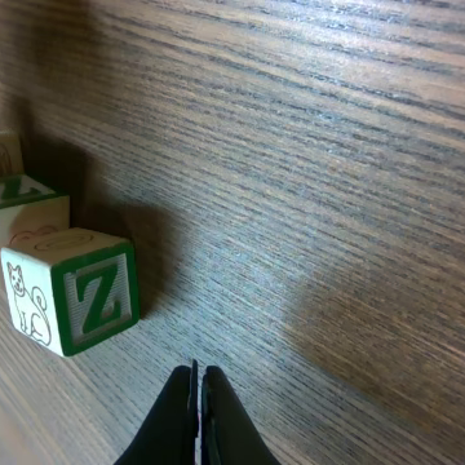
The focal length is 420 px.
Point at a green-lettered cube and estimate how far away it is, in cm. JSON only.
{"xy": [69, 270], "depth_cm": 11.9}
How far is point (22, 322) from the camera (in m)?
0.133
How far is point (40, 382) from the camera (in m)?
0.213
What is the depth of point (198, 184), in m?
0.111
